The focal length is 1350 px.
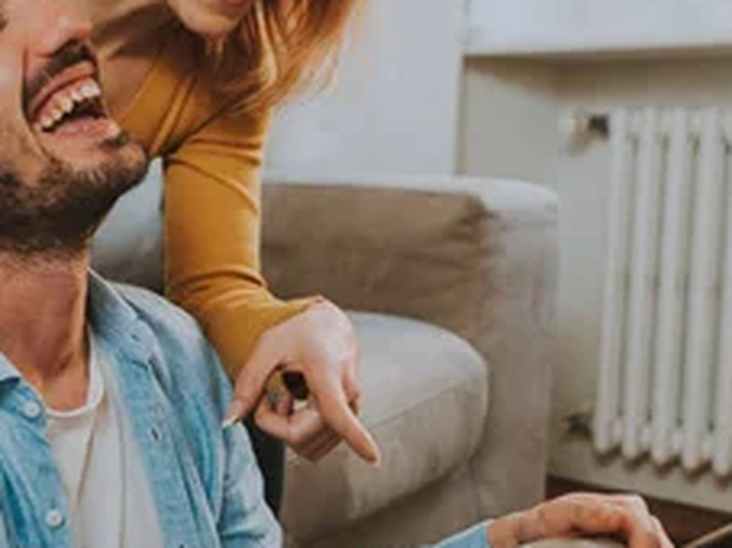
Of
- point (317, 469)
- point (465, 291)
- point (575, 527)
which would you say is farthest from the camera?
point (465, 291)

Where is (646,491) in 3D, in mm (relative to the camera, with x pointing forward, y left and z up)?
(2767, -538, -425)

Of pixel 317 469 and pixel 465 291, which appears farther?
pixel 465 291

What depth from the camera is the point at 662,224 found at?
2.62 m

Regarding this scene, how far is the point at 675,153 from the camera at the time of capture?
2553mm

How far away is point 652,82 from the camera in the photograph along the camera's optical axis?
2670 millimetres

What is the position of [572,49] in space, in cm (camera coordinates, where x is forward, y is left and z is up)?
(252, -36, 40)

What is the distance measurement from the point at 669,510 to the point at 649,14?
0.98m

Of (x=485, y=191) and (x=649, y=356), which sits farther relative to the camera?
(x=649, y=356)

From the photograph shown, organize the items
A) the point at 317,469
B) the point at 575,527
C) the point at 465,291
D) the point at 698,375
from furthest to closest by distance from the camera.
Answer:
the point at 698,375 → the point at 465,291 → the point at 317,469 → the point at 575,527

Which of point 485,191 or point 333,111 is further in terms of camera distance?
point 333,111

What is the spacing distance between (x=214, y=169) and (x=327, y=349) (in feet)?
0.96

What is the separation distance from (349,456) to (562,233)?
143 centimetres

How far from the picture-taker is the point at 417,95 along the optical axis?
267 centimetres

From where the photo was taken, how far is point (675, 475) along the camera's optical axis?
8.95 feet

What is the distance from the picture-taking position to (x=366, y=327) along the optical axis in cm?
180

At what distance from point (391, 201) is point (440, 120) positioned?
2.36 ft

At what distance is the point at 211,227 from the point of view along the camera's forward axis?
1214 mm

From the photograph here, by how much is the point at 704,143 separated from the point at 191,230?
151 centimetres

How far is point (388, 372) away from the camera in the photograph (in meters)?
1.64

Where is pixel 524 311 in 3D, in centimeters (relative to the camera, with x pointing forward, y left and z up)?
(200, -22, -5)

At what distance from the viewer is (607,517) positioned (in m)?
0.84

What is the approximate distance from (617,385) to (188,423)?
184 cm
